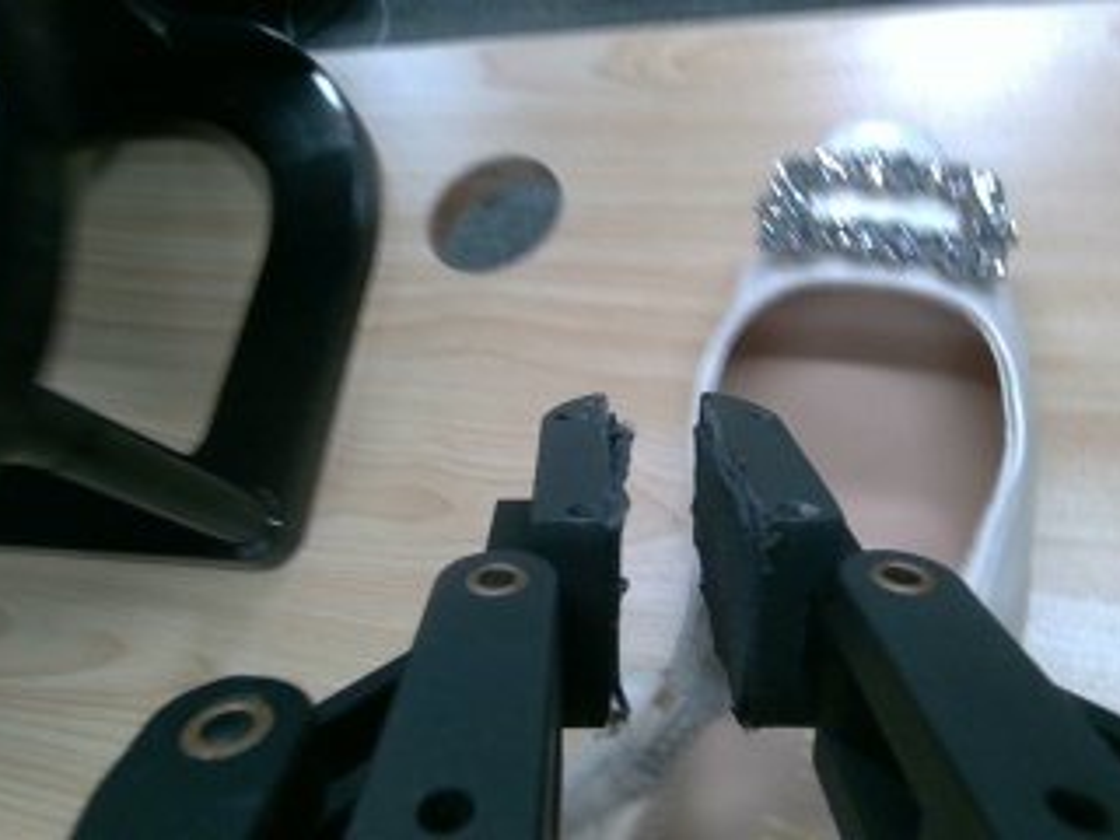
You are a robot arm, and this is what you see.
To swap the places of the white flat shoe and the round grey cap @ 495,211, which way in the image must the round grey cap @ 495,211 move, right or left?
Right.
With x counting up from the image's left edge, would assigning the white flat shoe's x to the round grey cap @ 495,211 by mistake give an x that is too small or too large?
Too large.
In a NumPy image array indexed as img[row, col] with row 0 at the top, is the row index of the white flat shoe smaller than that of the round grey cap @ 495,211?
No.
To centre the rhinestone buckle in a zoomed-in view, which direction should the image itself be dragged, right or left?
Left.
